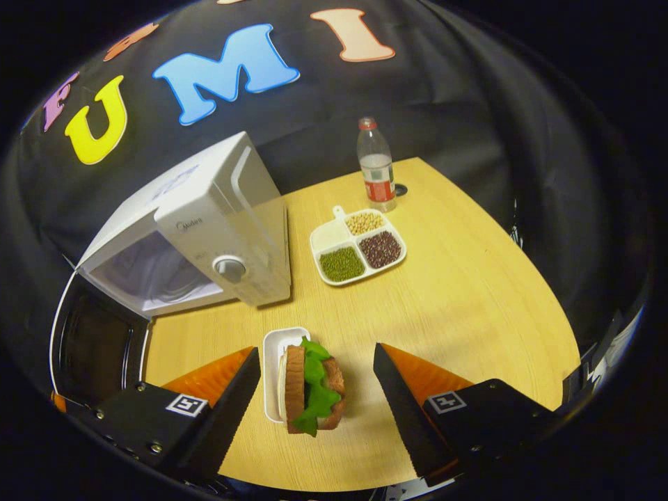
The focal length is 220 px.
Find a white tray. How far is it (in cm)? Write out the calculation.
Pixel: (332, 237)
Opposite edges: (312, 255), (393, 226)
Size in the image = sqrt((393 - 312)^2 + (255 - 226)^2) = 86 px
Physical size: about 16.0 cm
Depth = focal length * physical size / size in the image = 220 * 16.0 / 86 = 40.9 cm
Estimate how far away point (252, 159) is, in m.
0.386
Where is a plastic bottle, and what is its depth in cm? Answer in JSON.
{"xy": [373, 150], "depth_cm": 33.9}
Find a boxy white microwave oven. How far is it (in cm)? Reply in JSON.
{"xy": [188, 249], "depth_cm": 24.4}
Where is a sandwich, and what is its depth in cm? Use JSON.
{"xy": [311, 380], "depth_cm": 16.8}
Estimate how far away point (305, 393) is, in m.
0.161
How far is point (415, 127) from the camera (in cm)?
49.9
